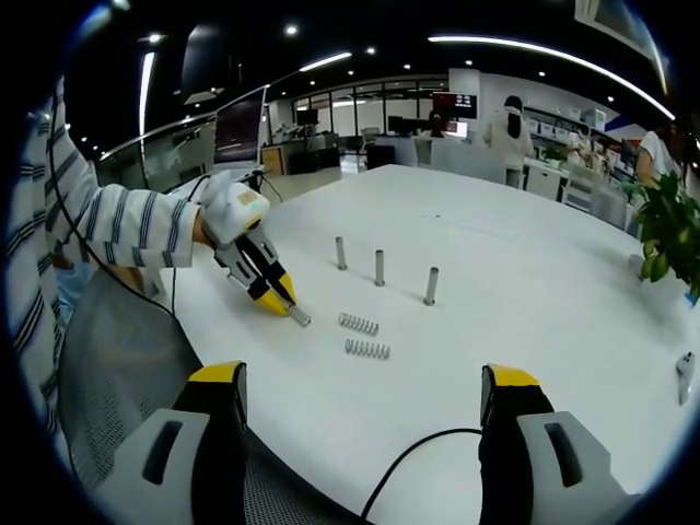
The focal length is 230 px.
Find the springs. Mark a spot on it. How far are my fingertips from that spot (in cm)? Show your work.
Where the fingertips would meet: pixel (366, 372), depth ≈ 12.5 cm
Springs: pixel (366, 348), depth ≈ 25.5 cm
Ahead = object depth - fingertip depth = 25.5 - 12.5 = 13.0 cm
Right of the fingertips ≈ 0.5 cm
Down from the fingertips ≈ 3.2 cm
Distance = sqrt(ahead^2 + right^2 + down^2) = sqrt(13.0^2 + 0.5^2 + 3.2^2) = 13.4 cm
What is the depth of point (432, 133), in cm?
178.5
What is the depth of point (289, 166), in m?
4.43
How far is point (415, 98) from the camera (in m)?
4.61
